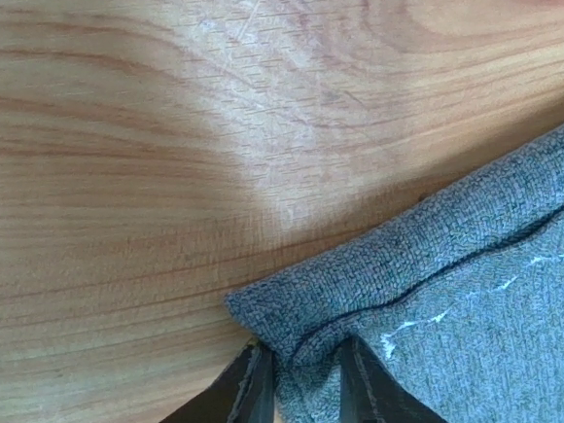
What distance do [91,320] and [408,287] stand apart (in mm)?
73

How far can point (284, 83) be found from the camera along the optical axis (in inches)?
4.84

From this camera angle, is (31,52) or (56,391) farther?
(56,391)

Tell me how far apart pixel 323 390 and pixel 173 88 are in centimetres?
8.4

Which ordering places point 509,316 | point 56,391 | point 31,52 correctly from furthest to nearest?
point 509,316 > point 56,391 > point 31,52

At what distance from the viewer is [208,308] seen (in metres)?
0.14

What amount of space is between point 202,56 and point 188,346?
6.5 centimetres

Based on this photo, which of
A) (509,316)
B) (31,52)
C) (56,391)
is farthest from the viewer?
(509,316)

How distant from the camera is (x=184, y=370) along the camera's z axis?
0.479 feet

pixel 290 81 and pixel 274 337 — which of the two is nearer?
pixel 290 81

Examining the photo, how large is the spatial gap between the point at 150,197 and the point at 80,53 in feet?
0.10

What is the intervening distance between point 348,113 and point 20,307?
0.249 feet

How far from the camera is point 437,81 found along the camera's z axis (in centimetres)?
13.4

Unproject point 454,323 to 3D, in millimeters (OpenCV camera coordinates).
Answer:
(46, 30, 164)

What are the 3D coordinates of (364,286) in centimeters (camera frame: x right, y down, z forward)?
(1.9, 1.8, 14.5)

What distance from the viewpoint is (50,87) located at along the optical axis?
0.11 meters

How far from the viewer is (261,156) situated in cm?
12.8

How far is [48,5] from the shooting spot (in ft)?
0.34

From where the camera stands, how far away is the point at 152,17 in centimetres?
11.0

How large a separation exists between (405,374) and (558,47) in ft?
0.29

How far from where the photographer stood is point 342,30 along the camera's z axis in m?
0.12

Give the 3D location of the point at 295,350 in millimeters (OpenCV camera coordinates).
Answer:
(3, 33, 148)
